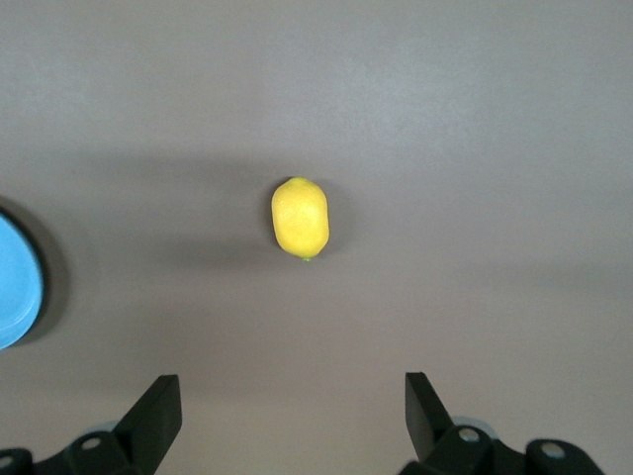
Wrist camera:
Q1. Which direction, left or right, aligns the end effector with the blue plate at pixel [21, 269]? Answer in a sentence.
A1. With the gripper as reference, the blue plate at pixel [21, 269] sits to the left.

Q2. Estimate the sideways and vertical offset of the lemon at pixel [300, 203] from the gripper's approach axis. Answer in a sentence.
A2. To line the gripper up with the lemon at pixel [300, 203] in its own frame, it should move 0.2 inches to the left and 2.7 inches up.

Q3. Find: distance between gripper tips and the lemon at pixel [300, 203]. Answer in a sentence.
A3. The straight-line distance between the gripper tips and the lemon at pixel [300, 203] is 9.4 inches.

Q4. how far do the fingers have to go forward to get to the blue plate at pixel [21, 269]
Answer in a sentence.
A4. Depth-wise, along the approach, the blue plate at pixel [21, 269] lies in front of the fingers by 11.0 inches.

